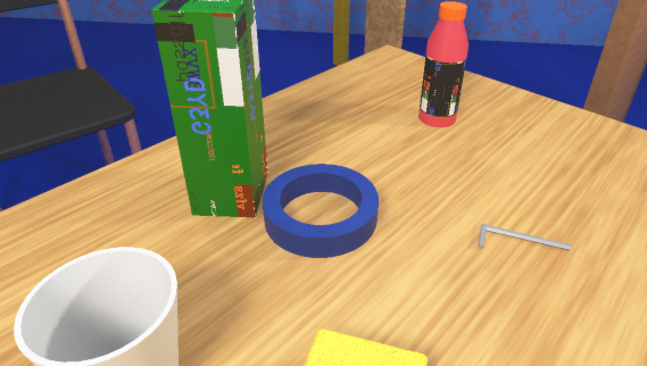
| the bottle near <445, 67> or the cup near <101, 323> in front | The cup. |
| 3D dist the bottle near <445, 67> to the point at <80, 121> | 1162 mm. |
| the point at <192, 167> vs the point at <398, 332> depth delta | 70 mm. |
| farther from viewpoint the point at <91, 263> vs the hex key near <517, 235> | The hex key near <517, 235>. |
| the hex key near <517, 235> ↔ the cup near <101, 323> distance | 341 mm. |
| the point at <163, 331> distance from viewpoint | 280 mm. |
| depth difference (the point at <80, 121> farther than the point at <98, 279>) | 1059 mm. |
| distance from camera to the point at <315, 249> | 419 mm. |
